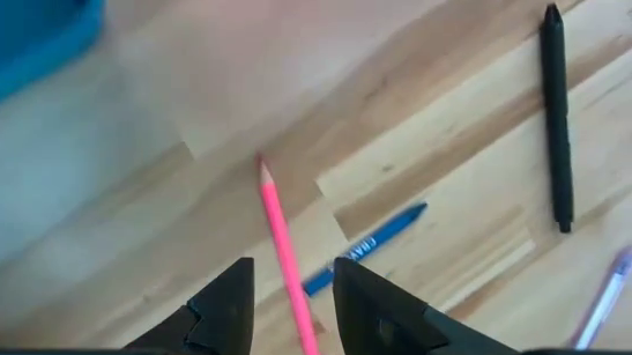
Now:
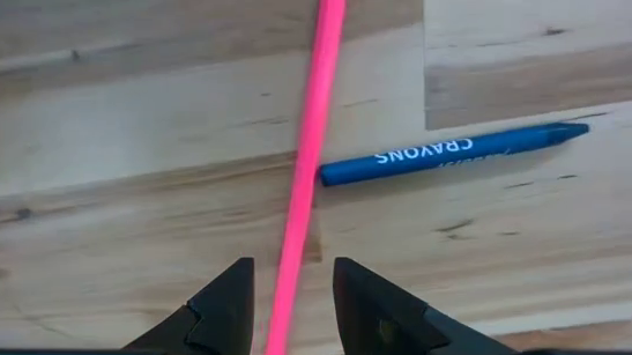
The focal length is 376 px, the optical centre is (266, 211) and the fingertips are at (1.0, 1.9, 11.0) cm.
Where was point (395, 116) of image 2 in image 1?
[328, 242]
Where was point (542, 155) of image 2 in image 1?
[411, 226]
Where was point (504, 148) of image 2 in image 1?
[390, 235]
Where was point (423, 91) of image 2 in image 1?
[337, 223]
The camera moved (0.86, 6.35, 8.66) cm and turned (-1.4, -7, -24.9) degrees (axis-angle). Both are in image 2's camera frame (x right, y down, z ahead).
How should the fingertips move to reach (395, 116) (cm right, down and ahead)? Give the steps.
Same point in image 1: (328, 242)
Lens distortion: small
Without the rotation = (328, 242) rotated by (1.4, 7, 24.9) degrees = (357, 267)
Shift in y = 267 − 116 = 151 px
Pixels from centre = 267 − 211 = 56 px
Depth = (focal length × move down − pixels from centre × move ahead) / shift = (376 × 6.35 − 56 × 8.66) / 151 = (2387.6 − 484.96) / 151 = 1902.64 / 151 = 12.6 cm
Right of the camera = (x − centre x) × depth / focal length = (395 − 266) × 12.6 / 376 = 4.3 cm
Down from the camera = (y − centre y) × depth / focal length = (116 − 211) × 12.6 / 376 = -3.2 cm
Offset = (right, down, depth) − fingertips = (4.3, -3.2, 12.6) − (1.0, 1.9, 11.0) = (3.3, -5.1, 1.6) cm
Between the fingers? no
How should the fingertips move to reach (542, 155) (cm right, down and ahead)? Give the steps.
Same point in image 1: (411, 226)
Lens distortion: small
Without the rotation = (411, 226) rotated by (1.4, 7, 24.9) degrees = (445, 291)
Shift in y = 291 − 155 = 136 px
Pixels from centre = 291 − 211 = 80 px
Depth = (focal length × move down − pixels from centre × move ahead) / shift = (376 × 6.35 − 80 × 8.66) / 136 = (2387.6 − 692.8) / 136 = 1694.8 / 136 = 12.5 cm
Right of the camera = (x − centre x) × depth / focal length = (542 − 266) × 12.5 / 376 = 9.2 cm
Down from the camera = (y − centre y) × depth / focal length = (155 − 211) × 12.5 / 376 = -1.9 cm
Offset = (right, down, depth) − fingertips = (9.2, -1.9, 12.5) − (1.0, 1.9, 11.0) = (8.2, -3.8, 1.5) cm
Between the fingers? no
